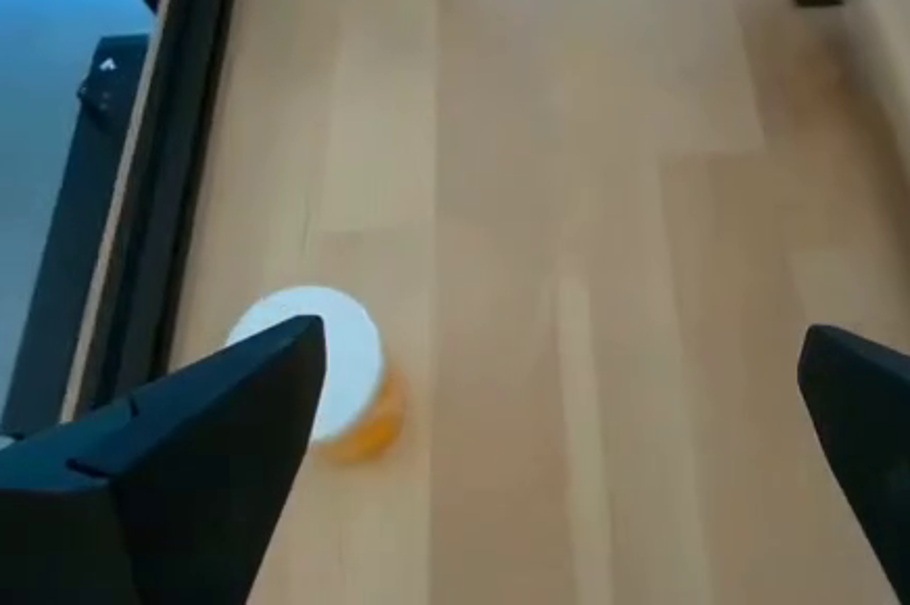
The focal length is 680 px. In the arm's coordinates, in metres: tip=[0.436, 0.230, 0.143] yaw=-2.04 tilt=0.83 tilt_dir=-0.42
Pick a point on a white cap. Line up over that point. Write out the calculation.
White cap: pixel (355, 364)
Going straight down, the gripper lands at: (553, 475)
Gap right in the picture ≈ -0.054 m
Gap up in the picture ≈ 0.021 m
Picture right, in the arm's axes = (cos(yaw), sin(yaw)) = (cos(-2.04), sin(-2.04)) = (-0.452, -0.892)
Picture up, in the arm's axes = (-sin(yaw), cos(yaw)) = (0.892, -0.452)
Move = gap right × picture right + gap up × picture up = -0.054 × (-0.452, -0.892) + 0.021 × (0.892, -0.452) = (0.043, 0.039) m
Goal = tip + move = (0.436, 0.230) + (0.043, 0.039) = (0.479, 0.269) m
Length of the move = √(0.043² + 0.039²) = 0.058 m
Lined up already (within 0.02 m)? 0.058 ≥ 0.02, so no
